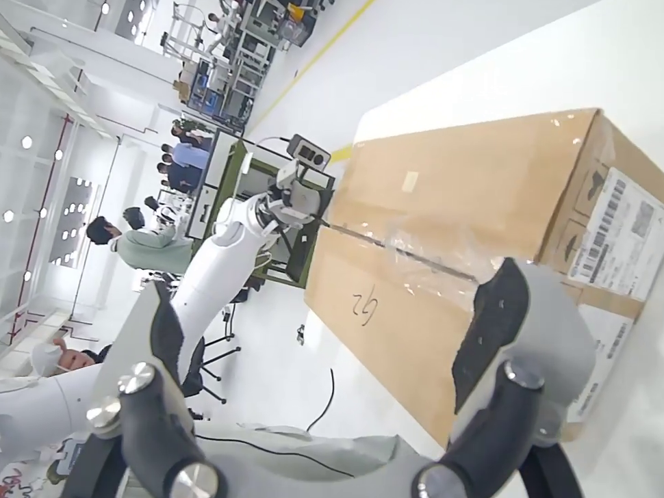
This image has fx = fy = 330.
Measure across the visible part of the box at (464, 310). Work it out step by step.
Physical size ~ 24.7 cm
Opposite edges: (420, 422), (543, 114)
Size in pixels = sqrt((543 - 420)**2 + (422 - 114)**2) = 332 px
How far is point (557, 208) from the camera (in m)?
0.198
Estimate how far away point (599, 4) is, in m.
0.342
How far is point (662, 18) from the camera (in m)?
0.280
